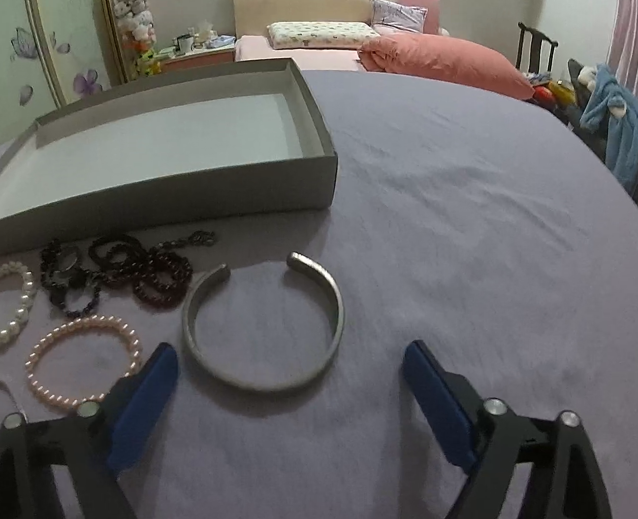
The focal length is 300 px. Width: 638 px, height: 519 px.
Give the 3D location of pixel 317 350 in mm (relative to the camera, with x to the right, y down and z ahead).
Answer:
(0, 33, 107)

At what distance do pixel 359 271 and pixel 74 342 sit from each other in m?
0.131

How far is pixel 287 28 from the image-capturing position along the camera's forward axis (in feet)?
4.571

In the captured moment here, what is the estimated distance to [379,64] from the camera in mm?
1087

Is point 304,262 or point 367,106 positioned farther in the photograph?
point 367,106

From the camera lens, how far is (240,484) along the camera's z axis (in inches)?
2.94

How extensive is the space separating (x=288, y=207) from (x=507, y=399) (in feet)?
0.442

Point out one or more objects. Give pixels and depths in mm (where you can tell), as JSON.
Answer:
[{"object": "white pearl bracelet", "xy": [6, 309]}, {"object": "small pink pearl bracelet", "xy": [84, 363]}, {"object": "grey metal cuff", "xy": [264, 324], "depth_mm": 112}, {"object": "grey shallow box", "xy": [175, 190], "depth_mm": 129}]

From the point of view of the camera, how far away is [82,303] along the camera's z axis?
0.354 feet

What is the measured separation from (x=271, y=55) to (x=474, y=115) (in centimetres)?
139.6

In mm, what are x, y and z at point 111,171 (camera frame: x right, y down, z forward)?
(-145, -63, 170)

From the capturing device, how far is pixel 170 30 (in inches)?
55.65

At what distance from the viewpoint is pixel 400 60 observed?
89.2 cm

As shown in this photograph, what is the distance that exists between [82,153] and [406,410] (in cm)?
29.1

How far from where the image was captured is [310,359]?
0.104 meters

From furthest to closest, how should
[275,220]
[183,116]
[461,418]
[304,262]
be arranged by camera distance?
1. [183,116]
2. [275,220]
3. [304,262]
4. [461,418]

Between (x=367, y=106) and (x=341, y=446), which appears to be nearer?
(x=341, y=446)

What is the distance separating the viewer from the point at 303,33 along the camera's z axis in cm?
134.4
